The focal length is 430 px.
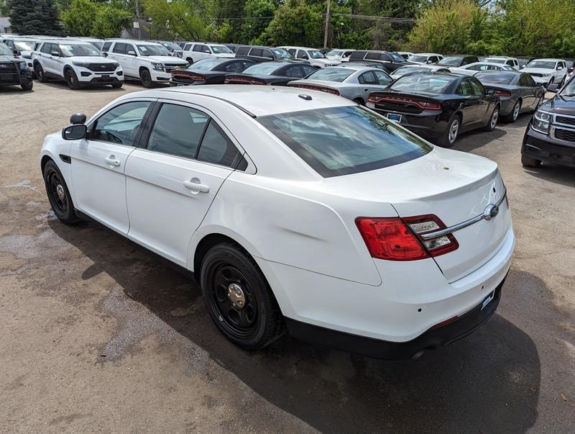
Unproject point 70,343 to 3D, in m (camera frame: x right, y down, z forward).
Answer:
(-1.51, 0.88, 3.01)

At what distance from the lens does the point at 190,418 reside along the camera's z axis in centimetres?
243

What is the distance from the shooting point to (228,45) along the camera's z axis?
27.4 m

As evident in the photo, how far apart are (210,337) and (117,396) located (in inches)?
29.1

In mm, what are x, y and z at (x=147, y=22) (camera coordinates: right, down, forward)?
(-14990, -20808, 46344)

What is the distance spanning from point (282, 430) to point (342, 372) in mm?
616

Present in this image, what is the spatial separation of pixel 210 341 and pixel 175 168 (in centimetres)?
126

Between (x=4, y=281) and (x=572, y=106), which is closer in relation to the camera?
(x=4, y=281)

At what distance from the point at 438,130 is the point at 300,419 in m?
7.13

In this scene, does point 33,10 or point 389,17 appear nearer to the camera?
point 33,10

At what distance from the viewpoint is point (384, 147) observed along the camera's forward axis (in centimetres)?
307

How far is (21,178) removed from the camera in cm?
645

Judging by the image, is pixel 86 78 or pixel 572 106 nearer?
pixel 572 106

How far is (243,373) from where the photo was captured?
2.77 meters

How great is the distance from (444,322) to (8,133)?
9740mm

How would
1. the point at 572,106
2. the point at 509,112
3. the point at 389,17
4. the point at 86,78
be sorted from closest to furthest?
the point at 572,106 → the point at 509,112 → the point at 86,78 → the point at 389,17

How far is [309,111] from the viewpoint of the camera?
10.5ft

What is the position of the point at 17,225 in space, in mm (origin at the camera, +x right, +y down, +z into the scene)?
(-3049, 97, 4883)

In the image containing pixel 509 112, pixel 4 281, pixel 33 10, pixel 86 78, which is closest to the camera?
pixel 4 281

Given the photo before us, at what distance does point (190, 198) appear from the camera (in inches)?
117

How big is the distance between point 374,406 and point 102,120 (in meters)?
3.39

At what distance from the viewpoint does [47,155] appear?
4.73 meters

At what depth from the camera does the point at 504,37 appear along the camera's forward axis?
116 feet
